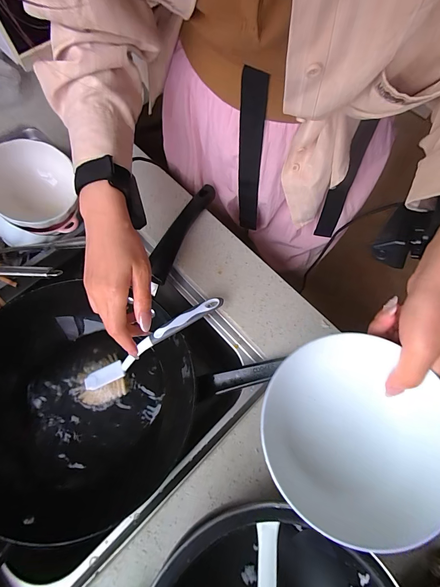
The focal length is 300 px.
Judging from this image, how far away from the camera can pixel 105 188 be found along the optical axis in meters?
0.317

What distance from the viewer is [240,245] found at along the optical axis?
18.87 inches

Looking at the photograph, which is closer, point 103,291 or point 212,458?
point 103,291

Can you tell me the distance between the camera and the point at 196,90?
419mm

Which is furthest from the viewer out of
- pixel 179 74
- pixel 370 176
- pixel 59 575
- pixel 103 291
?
pixel 370 176

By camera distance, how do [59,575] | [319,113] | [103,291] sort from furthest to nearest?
[59,575], [103,291], [319,113]

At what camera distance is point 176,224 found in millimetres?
460

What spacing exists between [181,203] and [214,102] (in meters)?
0.163

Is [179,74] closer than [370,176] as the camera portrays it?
Yes

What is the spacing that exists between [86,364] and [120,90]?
0.381 m

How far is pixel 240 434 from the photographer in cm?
38.7

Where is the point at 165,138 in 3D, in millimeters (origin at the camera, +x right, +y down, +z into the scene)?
(-96, -272, 532)

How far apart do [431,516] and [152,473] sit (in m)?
0.338

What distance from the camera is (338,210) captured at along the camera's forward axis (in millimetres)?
513

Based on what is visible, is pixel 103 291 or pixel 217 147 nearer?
pixel 103 291

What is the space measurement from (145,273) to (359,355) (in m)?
0.223

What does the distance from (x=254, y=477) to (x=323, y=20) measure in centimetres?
43.5

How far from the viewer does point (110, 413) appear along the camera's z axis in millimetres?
467

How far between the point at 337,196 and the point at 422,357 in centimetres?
34.7

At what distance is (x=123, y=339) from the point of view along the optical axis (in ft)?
1.068

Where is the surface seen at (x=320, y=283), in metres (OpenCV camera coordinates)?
(0.199, -0.020, 0.596)

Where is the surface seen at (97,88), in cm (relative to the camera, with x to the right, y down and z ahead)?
(-12.8, -21.5, 31.7)

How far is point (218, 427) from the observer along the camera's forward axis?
41.9 cm
